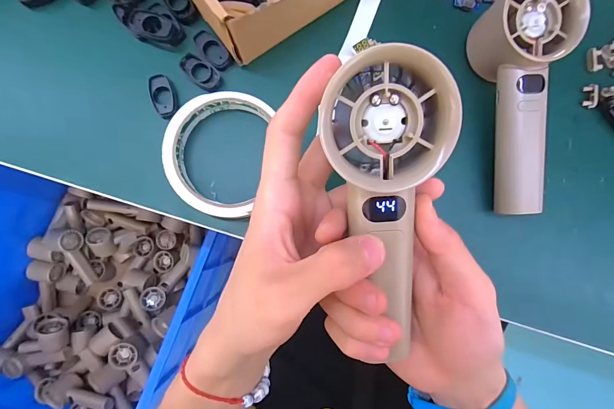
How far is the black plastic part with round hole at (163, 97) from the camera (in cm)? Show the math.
Edges: (156, 74), (169, 119)
Physical size ≈ 3.6 cm
Size in pixels = √((169 − 156)² + (119 − 74)²) = 47 px
Focal length ≈ 330 px
Distance from the camera = focal length × physical size ÷ size in pixels = 330 × 3.6 ÷ 47 = 25.3 cm
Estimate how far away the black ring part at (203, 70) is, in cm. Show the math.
Edges: (181, 59), (219, 86)
Physical size ≈ 3.6 cm
Size in pixels = √((219 − 181)² + (86 − 59)²) = 47 px
Distance from the camera = focal length × physical size ÷ size in pixels = 330 × 3.6 ÷ 47 = 25.3 cm
